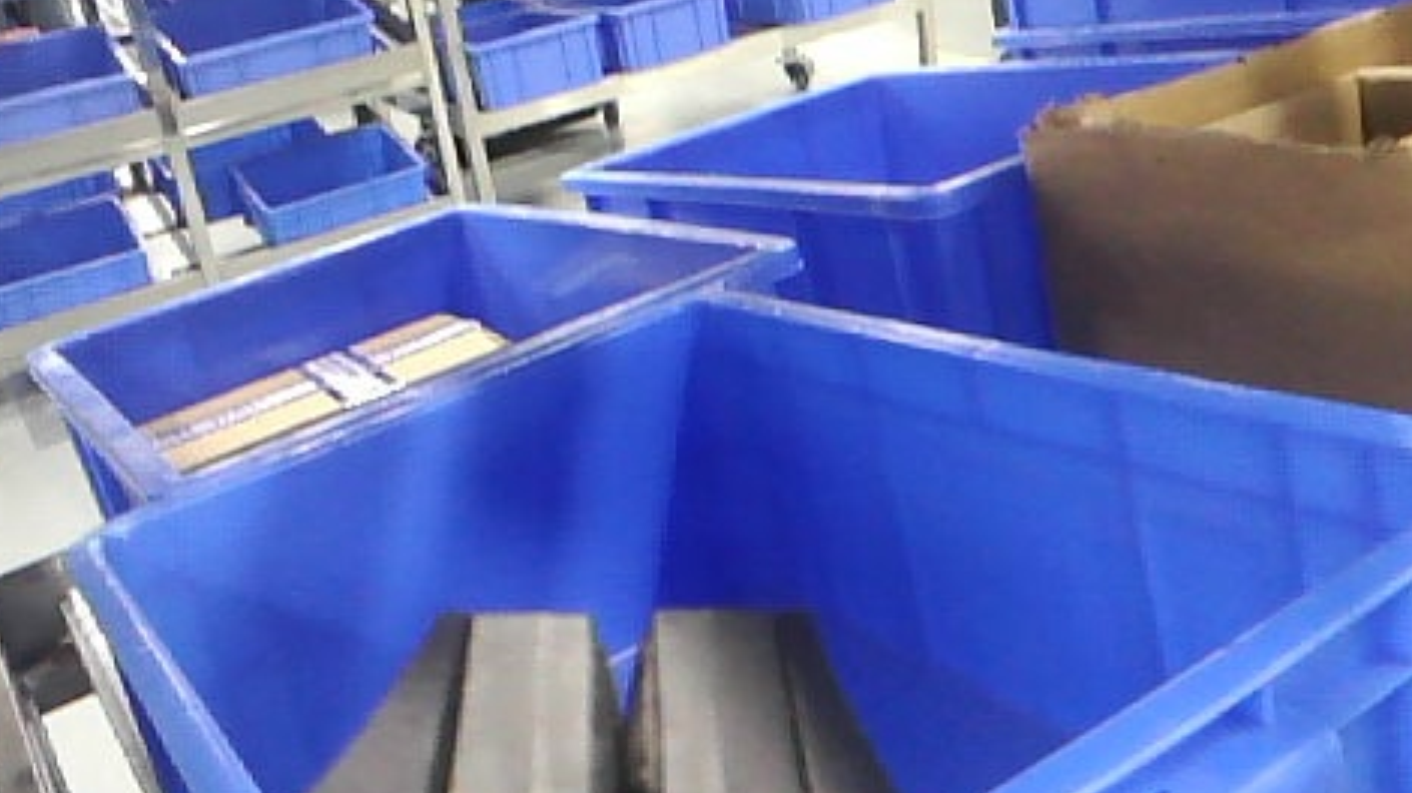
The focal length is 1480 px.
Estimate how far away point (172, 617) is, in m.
0.59
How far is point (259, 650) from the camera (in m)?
0.62
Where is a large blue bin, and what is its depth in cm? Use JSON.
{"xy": [545, 277], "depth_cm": 100.8}
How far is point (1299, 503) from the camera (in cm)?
42.1
